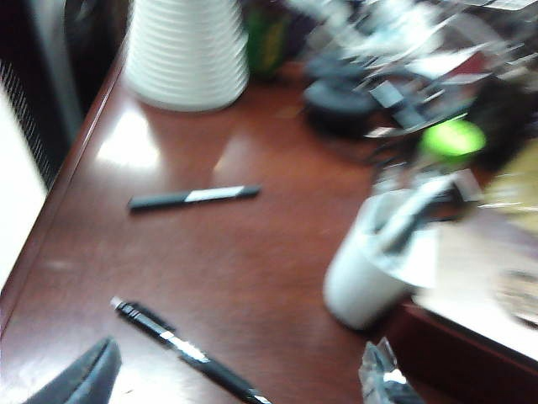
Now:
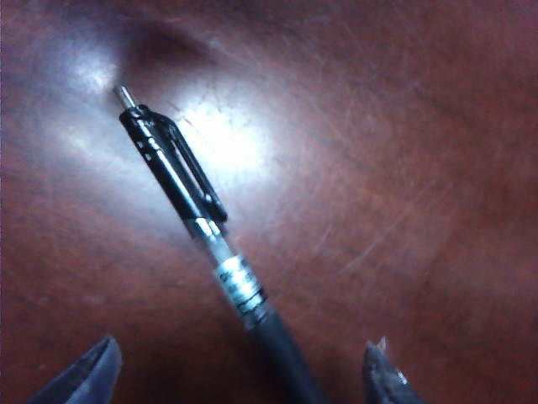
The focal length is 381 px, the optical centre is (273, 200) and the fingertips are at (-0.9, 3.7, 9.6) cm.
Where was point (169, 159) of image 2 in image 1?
[141, 317]
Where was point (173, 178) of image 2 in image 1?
[145, 324]
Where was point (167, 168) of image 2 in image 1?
[141, 321]
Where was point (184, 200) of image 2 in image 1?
[153, 328]
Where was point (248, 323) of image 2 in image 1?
[200, 366]
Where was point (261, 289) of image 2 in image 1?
[202, 351]
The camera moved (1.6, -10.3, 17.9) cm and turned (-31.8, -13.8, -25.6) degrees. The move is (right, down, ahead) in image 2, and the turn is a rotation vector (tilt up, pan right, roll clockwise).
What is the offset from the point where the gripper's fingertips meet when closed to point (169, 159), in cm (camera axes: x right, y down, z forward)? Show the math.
Same point in image 1: (141, 317)
Lens distortion: small
With the camera's turn undone = (141, 317) rotated by (31.8, 13.8, 25.6) degrees = (246, 59)
Parallax in y = 59 − 159 = -100 px
Pixels from centre = 59 − 200 = -141 px
Depth = (focal length × move down − pixels from centre × move ahead) ÷ parallax = (381 × (-10.3) − (-141) × 17.9) ÷ (-100) = (-3924.3 − (-2523.9)) ÷ (-100) = -1400.4 ÷ (-100) = 14.0 cm
Right of the camera = (x − centre x) × depth ÷ focal length = (169 − 273) × 14.0 ÷ 381 = -3.8 cm
Down from the camera = (y − centre y) × depth ÷ focal length = (159 − 200) × 14.0 ÷ 381 = -1.5 cm
Offset = (right, down, depth) − fingertips = (-3.8, -1.5, 14.0) − (-0.9, 3.7, 9.6) = (-2.9, -5.2, 4.4) cm
If I closed now, would that point be between the fingertips? no
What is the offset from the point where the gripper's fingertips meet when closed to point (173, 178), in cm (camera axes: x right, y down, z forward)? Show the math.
Same point in image 1: (145, 324)
Lens distortion: small
With the camera's turn undone = (145, 324) rotated by (31.8, 13.8, 25.6) degrees = (248, 67)
Parallax in y = 67 − 178 = -111 px
Pixels from centre = 67 − 200 = -133 px
Depth = (focal length × move down − pixels from centre × move ahead) ÷ parallax = (381 × (-10.3) − (-133) × 17.9) ÷ (-111) = (-3924.3 − (-2380.7)) ÷ (-111) = -1543.6 ÷ (-111) = 13.9 cm
Right of the camera = (x − centre x) × depth ÷ focal length = (173 − 273) × 13.9 ÷ 381 = -3.6 cm
Down from the camera = (y − centre y) × depth ÷ focal length = (178 − 200) × 13.9 ÷ 381 = -0.8 cm
Offset = (right, down, depth) − fingertips = (-3.6, -0.8, 13.9) − (-0.9, 3.7, 9.6) = (-2.7, -4.5, 4.3) cm
If I closed now, would that point be between the fingertips? no
